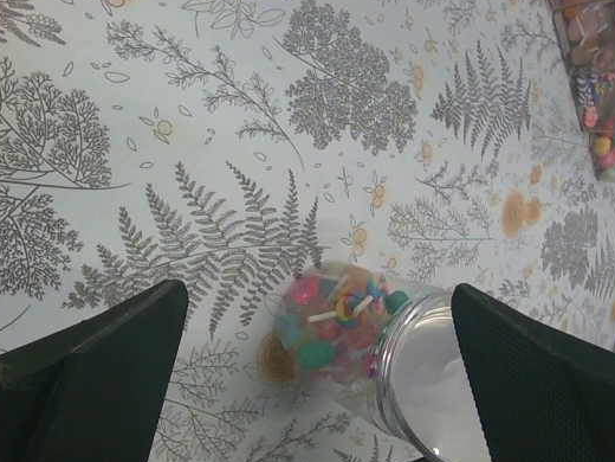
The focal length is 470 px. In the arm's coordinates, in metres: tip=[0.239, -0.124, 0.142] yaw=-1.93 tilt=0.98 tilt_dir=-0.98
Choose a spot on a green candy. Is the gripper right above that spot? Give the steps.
Green candy: pixel (317, 353)
Where the gripper would land: (160, 243)
Error right in the picture ≈ 0.068 m
Error up in the picture ≈ -0.063 m
Picture right, in the arm's axes = (cos(yaw), sin(yaw)) = (cos(-1.93), sin(-1.93)) = (-0.352, -0.936)
Picture up, in the arm's axes = (-sin(yaw), cos(yaw)) = (0.936, -0.352)
Move = error right × picture right + error up × picture up = 0.068 × (-0.352, -0.936) + (-0.063) × (0.936, -0.352) = (-0.083, -0.041) m
New position = tip + move = (0.239, -0.124) + (-0.083, -0.041) = (0.156, -0.165) m
Distance to move = √((-0.083)² + (-0.041)²) = 0.093 m
Lined up (within 0.02 m)? 0.093 ≥ 0.02, so no
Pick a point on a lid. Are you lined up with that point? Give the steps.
Lid: pixel (427, 374)
Where the gripper would land: (160, 243)
Error right in the picture ≈ 0.080 m
Error up in the picture ≈ -0.056 m
Picture right, in the arm's axes = (cos(yaw), sin(yaw)) = (cos(-1.93), sin(-1.93)) = (-0.352, -0.936)
Picture up, in the arm's axes = (-sin(yaw), cos(yaw)) = (0.936, -0.352)
Move = error right × picture right + error up × picture up = 0.080 × (-0.352, -0.936) + (-0.056) × (0.936, -0.352) = (-0.081, -0.055) m
New position = tip + move = (0.239, -0.124) + (-0.081, -0.055) = (0.158, -0.179) m
Distance to move = √((-0.081)² + (-0.055)²) = 0.098 m
Lined up (within 0.02 m)? 0.098 ≥ 0.02, so no
